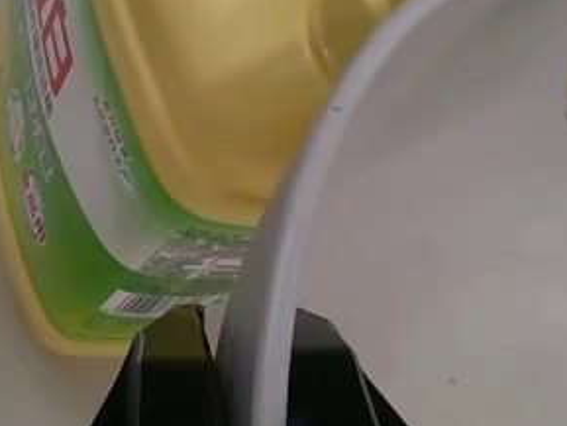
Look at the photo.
### Is it the spot at pixel (22, 362) or the spot at pixel (57, 254) that's farther from the camera? Answer in a sentence.
Of the spot at pixel (22, 362) and the spot at pixel (57, 254), the one sitting further away is the spot at pixel (22, 362).

### I'd like the distance from the camera to the spot at pixel (326, 169). Answer in a sentence.
From the viewpoint of this photo, the spot at pixel (326, 169) is 7.5 cm away.

### Estimate how far from the lens the spot at pixel (22, 175) is. Answer in a sentence.
By my estimate, the spot at pixel (22, 175) is 20.5 cm from the camera.

